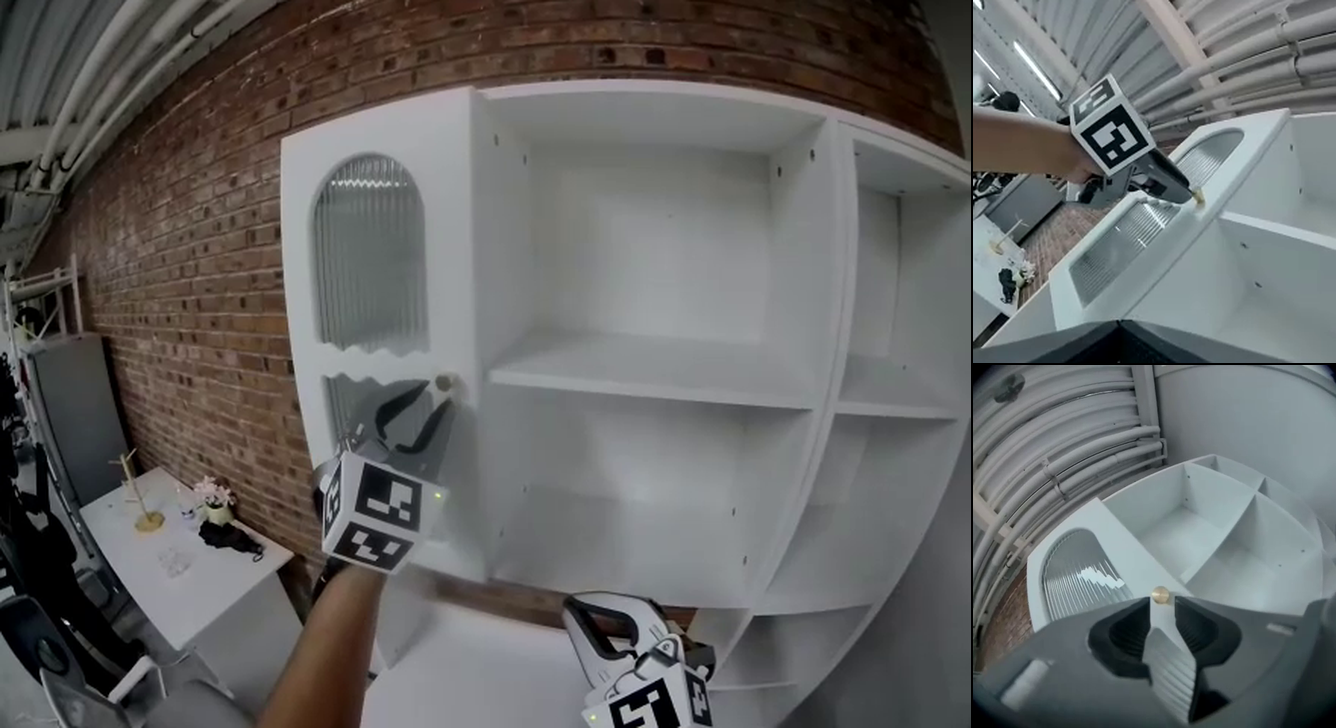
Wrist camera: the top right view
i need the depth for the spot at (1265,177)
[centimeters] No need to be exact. It's about 43 cm away.
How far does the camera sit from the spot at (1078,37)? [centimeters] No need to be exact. 241 cm or so.
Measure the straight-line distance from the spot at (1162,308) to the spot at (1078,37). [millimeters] About 3175 mm.
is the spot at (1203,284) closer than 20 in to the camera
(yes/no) Yes.
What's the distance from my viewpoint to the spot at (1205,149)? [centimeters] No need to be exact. 56 cm, roughly.
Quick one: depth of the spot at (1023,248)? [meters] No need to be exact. It's roughly 1.99 m from the lens.
